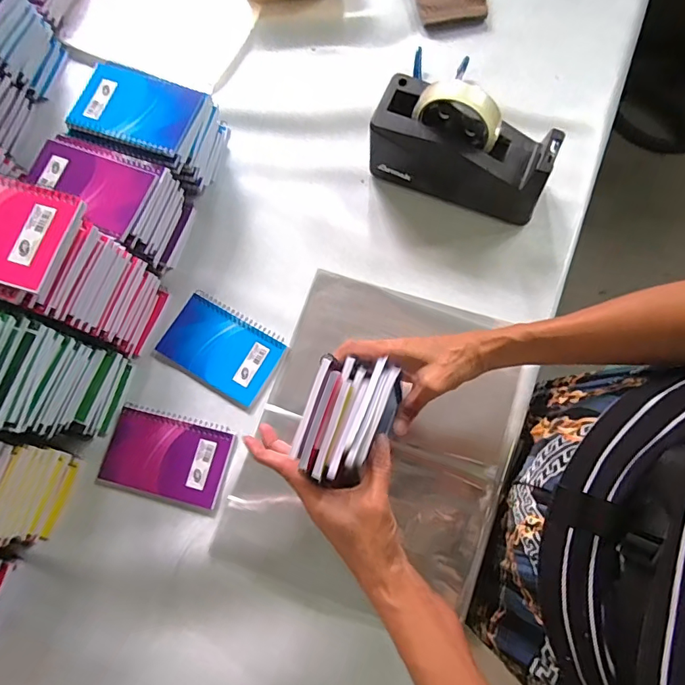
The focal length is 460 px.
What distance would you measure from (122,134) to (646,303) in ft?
1.771

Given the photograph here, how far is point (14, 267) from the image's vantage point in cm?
35.5

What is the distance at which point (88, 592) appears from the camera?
0.473 m

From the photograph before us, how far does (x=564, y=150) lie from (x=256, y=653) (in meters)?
0.662

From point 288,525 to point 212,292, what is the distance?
10.97 inches

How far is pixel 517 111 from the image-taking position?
0.599 meters

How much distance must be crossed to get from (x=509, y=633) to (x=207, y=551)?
29.8cm

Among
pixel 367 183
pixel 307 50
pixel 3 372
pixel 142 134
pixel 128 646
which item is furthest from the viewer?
pixel 307 50

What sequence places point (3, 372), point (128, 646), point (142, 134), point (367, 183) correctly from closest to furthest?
point (3, 372)
point (128, 646)
point (142, 134)
point (367, 183)

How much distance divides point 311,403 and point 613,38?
0.671 m

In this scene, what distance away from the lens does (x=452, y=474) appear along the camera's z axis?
49.0 cm

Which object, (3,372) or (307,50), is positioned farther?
(307,50)

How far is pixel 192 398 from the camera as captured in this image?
20.64 inches

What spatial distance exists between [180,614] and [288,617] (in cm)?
10.7

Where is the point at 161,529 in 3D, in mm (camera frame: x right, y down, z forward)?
(-190, 197, 487)

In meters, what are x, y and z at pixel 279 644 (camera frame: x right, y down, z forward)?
(-0.062, 0.298, 0.457)

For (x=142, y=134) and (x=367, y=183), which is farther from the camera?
(x=367, y=183)

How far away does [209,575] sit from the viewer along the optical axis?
468mm

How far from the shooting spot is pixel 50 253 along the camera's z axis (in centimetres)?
36.2

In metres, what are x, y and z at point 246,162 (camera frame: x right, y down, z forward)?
(-0.125, -0.235, 0.604)

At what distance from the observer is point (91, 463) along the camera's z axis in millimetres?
513

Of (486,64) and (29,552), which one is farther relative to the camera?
(486,64)

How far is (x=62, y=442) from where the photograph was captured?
1.675 feet
